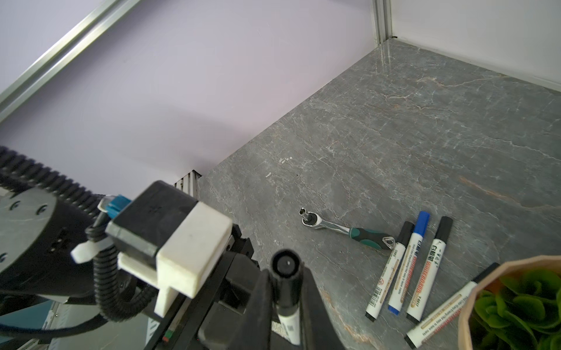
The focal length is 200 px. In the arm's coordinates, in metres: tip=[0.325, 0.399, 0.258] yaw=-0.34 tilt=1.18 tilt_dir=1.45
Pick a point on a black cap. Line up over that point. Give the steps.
Black cap: at (288, 285)
Going straight down, the gripper lands at: (363, 312)
Offset right in the image ≈ 0.011 m (measured parallel to the ground, though from here the point appears left of the landing spot)
Offset up in the image ≈ -0.005 m (measured parallel to the ground, though from here the point appears above the landing spot)
Image right, in the arm's axes = (cos(yaw), sin(yaw)) = (cos(-0.34), sin(-0.34)) = (0.943, -0.333)
Image up, in the arm's axes = (-sin(yaw), cos(yaw)) = (0.333, 0.943)
Move = offset right * image right + offset up * image up = 0.011 * (0.943, -0.333) + (-0.005) * (0.333, 0.943) = (0.009, -0.008) m
Target = tip + move = (0.325, 0.399) + (0.009, -0.008) = (0.334, 0.391) m
Distance to move = sqrt(0.009^2 + (-0.008)^2) = 0.012 m
Already lined up (within 0.02 m)? 0.012 < 0.02, so yes
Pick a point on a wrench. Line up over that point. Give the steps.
Wrench: at (349, 232)
Going straight down, the gripper lands at: (363, 312)
Offset right in the image ≈ 0.004 m
Offset up in the image ≈ 0.101 m
Image right, in the arm's axes = (cos(yaw), sin(yaw)) = (cos(-0.34), sin(-0.34)) = (0.943, -0.333)
Image up, in the arm's axes = (-sin(yaw), cos(yaw)) = (0.333, 0.943)
Move = offset right * image right + offset up * image up = 0.004 * (0.943, -0.333) + 0.101 * (0.333, 0.943) = (0.037, 0.094) m
Target = tip + move = (0.325, 0.399) + (0.037, 0.094) = (0.362, 0.493) m
Distance to move = sqrt(0.037^2 + 0.094^2) = 0.101 m
Already lined up (within 0.02 m)? 0.101 >= 0.02, so no
